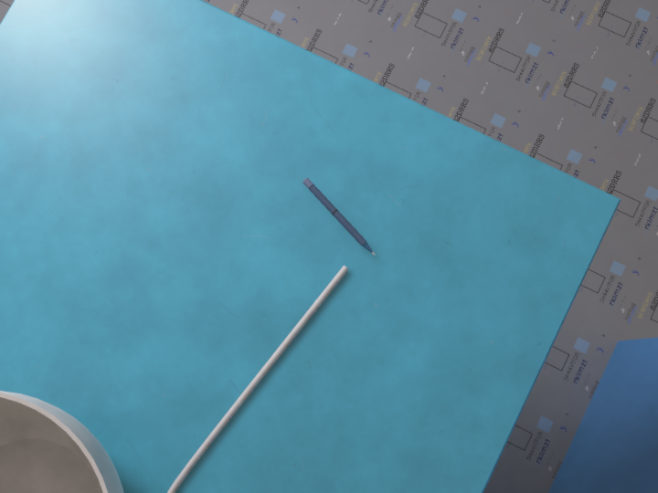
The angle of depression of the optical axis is 81 degrees.
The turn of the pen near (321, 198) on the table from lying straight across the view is 48 degrees.
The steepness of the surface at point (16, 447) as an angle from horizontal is 0 degrees.
